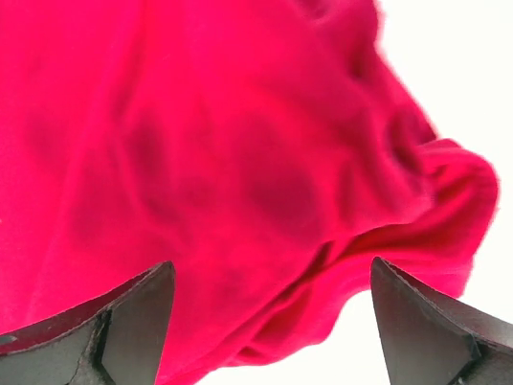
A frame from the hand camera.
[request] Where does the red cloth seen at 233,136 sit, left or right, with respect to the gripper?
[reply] Left, no doubt.
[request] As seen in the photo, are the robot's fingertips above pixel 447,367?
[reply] Yes.
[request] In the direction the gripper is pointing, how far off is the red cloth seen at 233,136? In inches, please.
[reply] Roughly 2 inches ahead of the tips.
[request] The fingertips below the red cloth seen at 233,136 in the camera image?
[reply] Yes.
